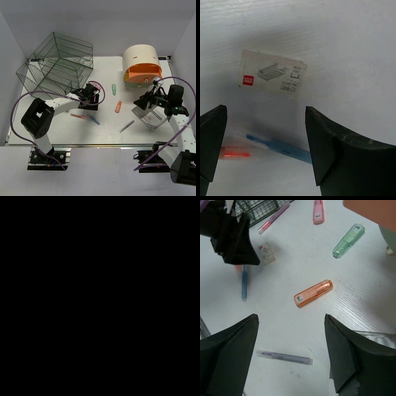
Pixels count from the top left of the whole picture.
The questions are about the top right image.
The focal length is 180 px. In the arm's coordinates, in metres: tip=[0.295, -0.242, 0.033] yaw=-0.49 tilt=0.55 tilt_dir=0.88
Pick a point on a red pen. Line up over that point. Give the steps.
Red pen: pixel (234, 153)
Going straight down, the gripper lands at: (263, 99)
Gap right in the image ≈ -0.032 m
Gap up in the image ≈ -0.060 m
Image right, in the arm's axes = (cos(yaw), sin(yaw)) = (cos(-0.49), sin(-0.49)) = (0.882, -0.471)
Image up, in the arm's axes = (-sin(yaw), cos(yaw)) = (0.471, 0.882)
Move = gap right × image right + gap up × image up = -0.032 × (0.882, -0.471) + (-0.060) × (0.471, 0.882) = (-0.056, -0.038) m
Target = tip + move = (0.295, -0.242) + (-0.056, -0.038) = (0.239, -0.280) m
Distance to move = √((-0.056)² + (-0.038)²) = 0.068 m
Lined up already (within 0.02 m)? 0.068 ≥ 0.02, so no
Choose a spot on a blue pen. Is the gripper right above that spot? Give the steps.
Blue pen: pixel (279, 148)
Going straight down, the gripper lands at: (263, 99)
Gap right in the image ≈ 0.016 m
Gap up in the image ≈ -0.055 m
Image right, in the arm's axes = (cos(yaw), sin(yaw)) = (cos(-0.49), sin(-0.49)) = (0.882, -0.471)
Image up, in the arm's axes = (-sin(yaw), cos(yaw)) = (0.471, 0.882)
Move = gap right × image right + gap up × image up = 0.016 × (0.882, -0.471) + (-0.055) × (0.471, 0.882) = (-0.012, -0.056) m
Target = tip + move = (0.295, -0.242) + (-0.012, -0.056) = (0.283, -0.298) m
Distance to move = √((-0.012)² + (-0.056)²) = 0.057 m
Lined up (within 0.02 m)? 0.057 ≥ 0.02, so no
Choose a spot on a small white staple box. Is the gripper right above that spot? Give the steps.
Small white staple box: pixel (273, 77)
Going straight down, the gripper lands at: (263, 99)
Gap right in the image ≈ 0.008 m
Gap up in the image ≈ 0.026 m
Image right, in the arm's axes = (cos(yaw), sin(yaw)) = (cos(-0.49), sin(-0.49)) = (0.882, -0.471)
Image up, in the arm's axes = (-sin(yaw), cos(yaw)) = (0.471, 0.882)
Move = gap right × image right + gap up × image up = 0.008 × (0.882, -0.471) + 0.026 × (0.471, 0.882) = (0.019, 0.019) m
Target = tip + move = (0.295, -0.242) + (0.019, 0.019) = (0.314, -0.223) m
Distance to move = √(0.019² + 0.019²) = 0.027 m
Lined up (within 0.02 m)? 0.027 ≥ 0.02, so no
